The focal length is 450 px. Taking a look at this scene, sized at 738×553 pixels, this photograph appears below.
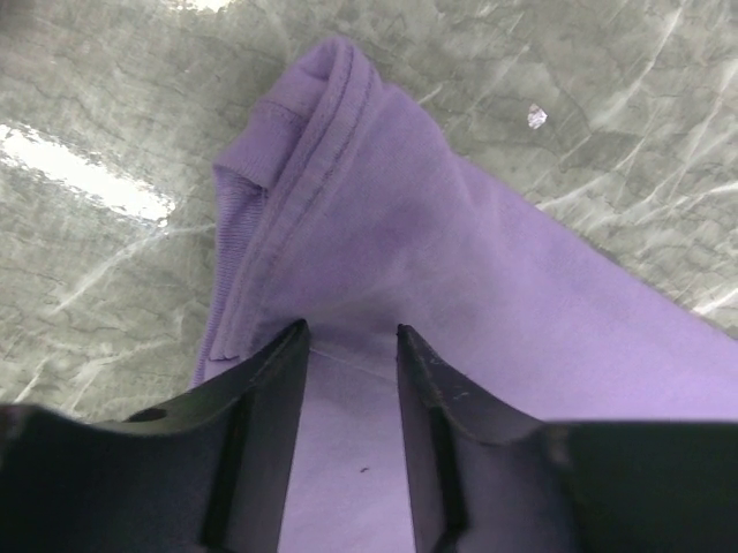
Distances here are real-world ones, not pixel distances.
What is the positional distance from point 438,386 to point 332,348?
0.072 m

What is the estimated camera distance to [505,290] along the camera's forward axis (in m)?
0.162

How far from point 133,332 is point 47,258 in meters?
0.032

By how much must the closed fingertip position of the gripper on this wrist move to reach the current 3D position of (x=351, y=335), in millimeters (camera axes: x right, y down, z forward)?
(0, 2, 7)

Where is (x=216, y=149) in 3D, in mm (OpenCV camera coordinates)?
(-42, -36, 124)

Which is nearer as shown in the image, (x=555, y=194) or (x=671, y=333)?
(x=555, y=194)

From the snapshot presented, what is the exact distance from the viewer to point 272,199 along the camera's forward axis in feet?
0.418

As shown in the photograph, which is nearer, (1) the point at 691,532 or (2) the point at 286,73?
(1) the point at 691,532

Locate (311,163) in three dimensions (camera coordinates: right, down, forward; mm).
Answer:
(-15, -32, 124)

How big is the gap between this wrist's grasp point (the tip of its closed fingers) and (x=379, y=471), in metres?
0.076

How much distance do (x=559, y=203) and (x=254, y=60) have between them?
4.27 inches

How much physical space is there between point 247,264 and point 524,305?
3.97 inches

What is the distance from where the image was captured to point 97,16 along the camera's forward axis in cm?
10.5

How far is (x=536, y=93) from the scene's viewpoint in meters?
0.138

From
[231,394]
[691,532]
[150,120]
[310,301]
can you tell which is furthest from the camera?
[310,301]

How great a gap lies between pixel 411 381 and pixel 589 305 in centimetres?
11.0

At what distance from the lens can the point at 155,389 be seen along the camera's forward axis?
5.99 inches

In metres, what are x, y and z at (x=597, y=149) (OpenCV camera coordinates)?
(0.077, -0.044, 0.151)

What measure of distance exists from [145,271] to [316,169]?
60mm

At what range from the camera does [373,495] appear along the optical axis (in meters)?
0.195

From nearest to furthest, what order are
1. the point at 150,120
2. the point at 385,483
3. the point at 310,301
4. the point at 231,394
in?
1. the point at 231,394
2. the point at 150,120
3. the point at 310,301
4. the point at 385,483

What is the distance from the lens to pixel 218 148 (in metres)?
0.124

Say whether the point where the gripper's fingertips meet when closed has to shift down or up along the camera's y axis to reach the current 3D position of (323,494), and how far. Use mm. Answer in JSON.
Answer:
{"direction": "down", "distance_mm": 73}

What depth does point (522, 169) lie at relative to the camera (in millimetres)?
148

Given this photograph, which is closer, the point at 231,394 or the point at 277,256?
the point at 231,394

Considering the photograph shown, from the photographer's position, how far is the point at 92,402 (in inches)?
5.85

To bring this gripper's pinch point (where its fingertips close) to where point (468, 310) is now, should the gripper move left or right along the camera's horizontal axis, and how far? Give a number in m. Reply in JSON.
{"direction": "right", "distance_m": 0.042}
